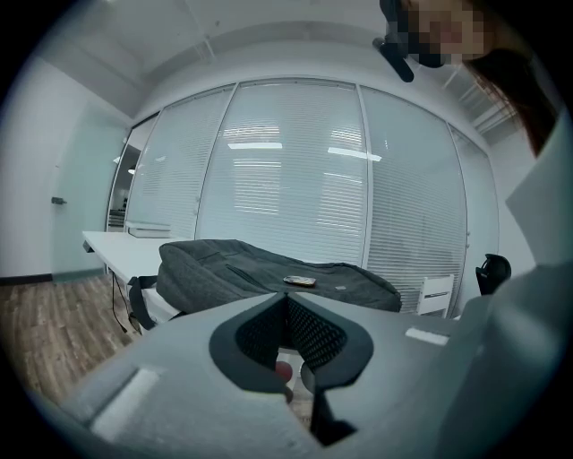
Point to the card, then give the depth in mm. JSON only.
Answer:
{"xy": [298, 281], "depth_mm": 285}

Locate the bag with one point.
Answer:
(268,268)

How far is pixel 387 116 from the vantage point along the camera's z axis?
0.77 meters

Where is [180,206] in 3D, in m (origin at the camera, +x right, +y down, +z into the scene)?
(-0.816, -0.159, 0.877)

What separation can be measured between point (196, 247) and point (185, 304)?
0.382 ft

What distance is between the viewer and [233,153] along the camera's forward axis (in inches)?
34.12

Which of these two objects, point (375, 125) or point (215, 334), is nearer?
point (215, 334)

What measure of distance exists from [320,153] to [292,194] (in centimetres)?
33.9

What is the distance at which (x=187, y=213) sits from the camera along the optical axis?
86.2cm

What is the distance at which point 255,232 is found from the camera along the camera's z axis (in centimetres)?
81.2

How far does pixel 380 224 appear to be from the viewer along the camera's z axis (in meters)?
0.74

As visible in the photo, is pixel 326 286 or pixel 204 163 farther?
pixel 204 163

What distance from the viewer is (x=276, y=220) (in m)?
0.81

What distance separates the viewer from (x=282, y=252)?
789 millimetres

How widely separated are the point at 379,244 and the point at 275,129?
1045mm

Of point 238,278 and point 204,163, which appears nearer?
point 238,278

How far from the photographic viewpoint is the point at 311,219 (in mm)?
785

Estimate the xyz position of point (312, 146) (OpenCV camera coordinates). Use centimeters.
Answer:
(16.9, -53.8, 81.4)

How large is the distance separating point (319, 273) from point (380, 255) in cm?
60.4
